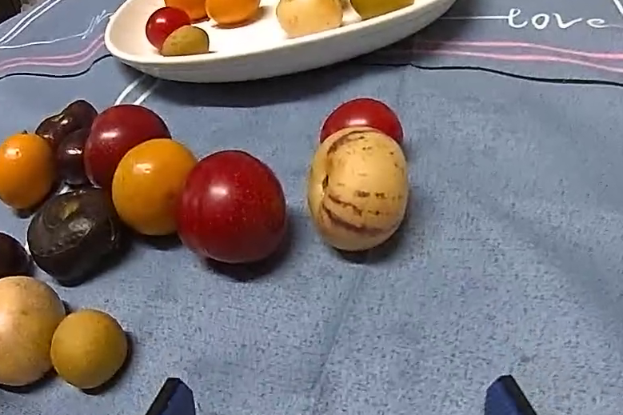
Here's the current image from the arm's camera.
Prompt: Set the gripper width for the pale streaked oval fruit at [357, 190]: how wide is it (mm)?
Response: 33

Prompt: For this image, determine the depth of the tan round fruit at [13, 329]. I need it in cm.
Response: 13.9

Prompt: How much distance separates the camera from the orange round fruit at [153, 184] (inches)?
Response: 6.6

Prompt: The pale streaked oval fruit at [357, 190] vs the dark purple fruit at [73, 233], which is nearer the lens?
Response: pale streaked oval fruit

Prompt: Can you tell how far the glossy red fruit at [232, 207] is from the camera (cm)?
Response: 15.0

